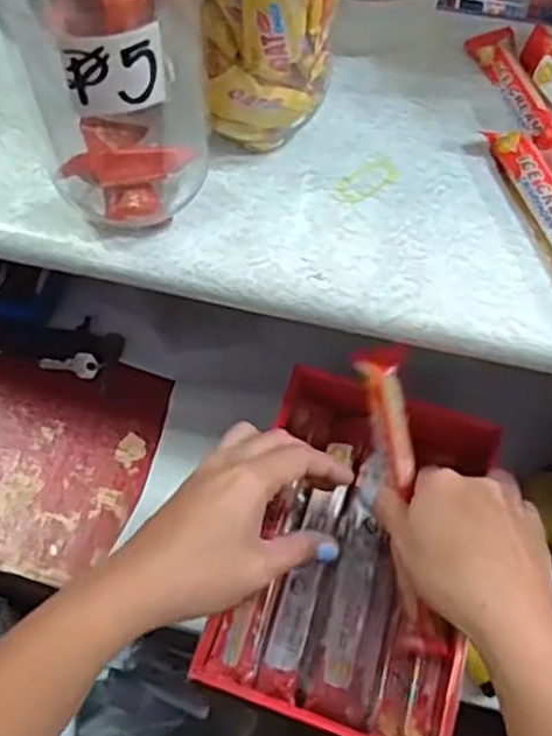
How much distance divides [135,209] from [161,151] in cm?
3.7

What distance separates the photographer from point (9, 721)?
365 millimetres

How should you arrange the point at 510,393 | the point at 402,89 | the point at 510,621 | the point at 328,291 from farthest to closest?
the point at 510,393 → the point at 402,89 → the point at 328,291 → the point at 510,621

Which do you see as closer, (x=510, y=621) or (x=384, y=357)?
(x=510, y=621)

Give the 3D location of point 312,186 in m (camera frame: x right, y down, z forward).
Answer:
(0.022, -0.110, 0.459)

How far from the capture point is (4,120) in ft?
1.568

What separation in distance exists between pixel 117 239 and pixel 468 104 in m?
0.244

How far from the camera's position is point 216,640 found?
1.618 feet

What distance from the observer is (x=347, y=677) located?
490 millimetres

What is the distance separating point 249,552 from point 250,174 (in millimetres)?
218

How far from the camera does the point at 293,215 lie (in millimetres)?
449

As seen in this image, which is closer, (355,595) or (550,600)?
(550,600)

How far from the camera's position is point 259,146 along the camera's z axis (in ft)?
1.531

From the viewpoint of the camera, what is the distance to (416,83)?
0.499 meters

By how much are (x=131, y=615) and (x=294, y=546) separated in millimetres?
95

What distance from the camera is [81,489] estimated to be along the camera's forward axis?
57.8 cm

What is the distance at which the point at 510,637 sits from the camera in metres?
0.369

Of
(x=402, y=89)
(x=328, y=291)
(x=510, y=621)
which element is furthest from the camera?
(x=402, y=89)

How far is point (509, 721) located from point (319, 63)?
0.342 meters

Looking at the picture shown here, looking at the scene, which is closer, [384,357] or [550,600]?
[550,600]

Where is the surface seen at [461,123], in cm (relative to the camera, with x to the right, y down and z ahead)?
(11.8, -15.6, 48.5)

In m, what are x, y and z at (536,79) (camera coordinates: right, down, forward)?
(0.165, -0.183, 0.481)

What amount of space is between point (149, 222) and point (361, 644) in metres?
0.293
